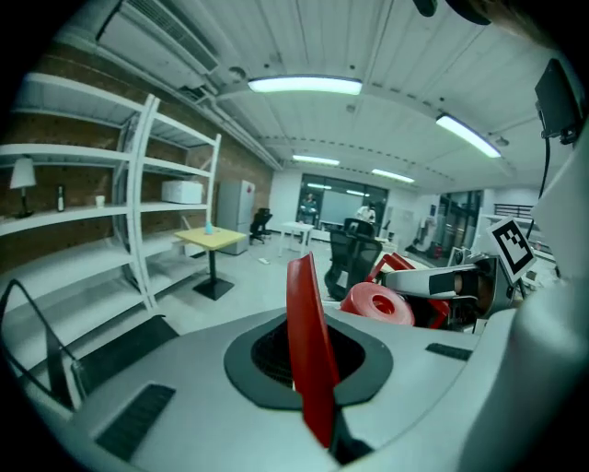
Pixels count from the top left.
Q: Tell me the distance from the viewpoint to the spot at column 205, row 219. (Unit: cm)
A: 238.2 centimetres.
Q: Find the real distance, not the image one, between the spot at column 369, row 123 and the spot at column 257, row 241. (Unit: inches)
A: 151.5 inches.
